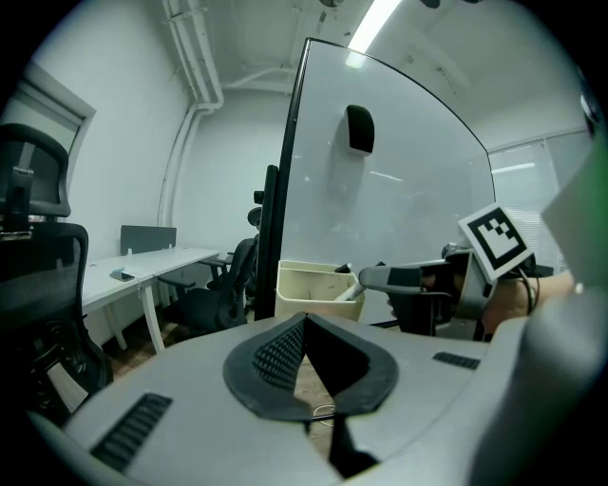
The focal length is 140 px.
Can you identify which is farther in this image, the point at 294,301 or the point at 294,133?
the point at 294,133

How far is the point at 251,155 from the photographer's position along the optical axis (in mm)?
1643

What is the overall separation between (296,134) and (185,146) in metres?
2.270

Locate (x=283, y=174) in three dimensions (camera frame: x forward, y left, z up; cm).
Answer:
(24.3, 3.6, 12.4)

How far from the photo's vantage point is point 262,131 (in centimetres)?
163.4

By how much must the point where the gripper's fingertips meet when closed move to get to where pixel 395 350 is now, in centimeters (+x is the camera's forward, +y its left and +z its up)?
(-5.8, -3.5, 0.2)

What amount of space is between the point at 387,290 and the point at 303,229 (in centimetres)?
16.8

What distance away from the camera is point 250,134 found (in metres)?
1.615

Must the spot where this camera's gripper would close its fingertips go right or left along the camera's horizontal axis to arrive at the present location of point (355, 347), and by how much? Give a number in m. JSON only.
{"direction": "right", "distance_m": 0.017}

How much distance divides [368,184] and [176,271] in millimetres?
1238

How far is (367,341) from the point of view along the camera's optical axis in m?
0.063

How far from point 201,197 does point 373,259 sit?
6.800 feet

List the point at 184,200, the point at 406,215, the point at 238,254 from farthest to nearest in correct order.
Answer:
the point at 184,200, the point at 238,254, the point at 406,215

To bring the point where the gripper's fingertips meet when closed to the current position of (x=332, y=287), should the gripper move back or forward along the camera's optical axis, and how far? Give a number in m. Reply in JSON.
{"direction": "forward", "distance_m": 0.108}

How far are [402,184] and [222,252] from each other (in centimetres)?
191.8

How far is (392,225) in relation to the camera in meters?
0.288

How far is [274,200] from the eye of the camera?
240 mm

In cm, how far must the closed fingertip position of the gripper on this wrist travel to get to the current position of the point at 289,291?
10.0

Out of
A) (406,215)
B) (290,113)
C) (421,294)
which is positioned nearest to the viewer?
(421,294)

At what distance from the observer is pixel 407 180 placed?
11.35 inches

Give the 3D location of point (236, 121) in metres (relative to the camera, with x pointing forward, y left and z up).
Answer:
(1.565, 0.957, 1.718)

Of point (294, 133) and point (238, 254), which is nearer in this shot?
point (294, 133)

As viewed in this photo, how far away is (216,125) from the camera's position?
1.526 metres

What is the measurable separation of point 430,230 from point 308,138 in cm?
38.1

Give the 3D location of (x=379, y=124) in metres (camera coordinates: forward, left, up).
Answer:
(0.269, -0.186, 0.291)

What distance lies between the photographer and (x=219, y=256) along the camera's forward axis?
66.47 inches

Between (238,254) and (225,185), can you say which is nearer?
(238,254)
